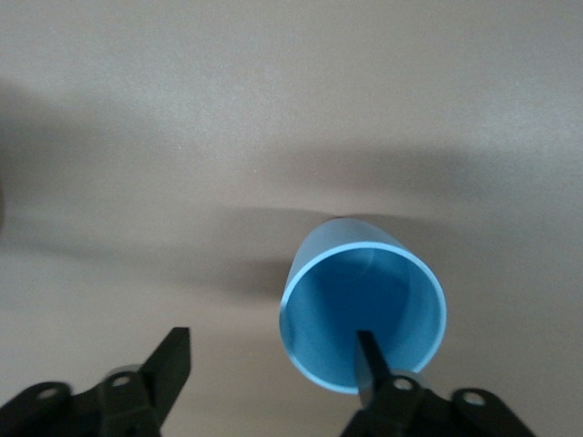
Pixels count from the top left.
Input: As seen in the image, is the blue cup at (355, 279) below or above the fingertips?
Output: Above
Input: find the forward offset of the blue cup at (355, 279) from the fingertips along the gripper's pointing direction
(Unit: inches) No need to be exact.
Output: Around 4 inches
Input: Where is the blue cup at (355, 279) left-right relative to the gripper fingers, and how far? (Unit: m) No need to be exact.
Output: Right: 0.06 meters
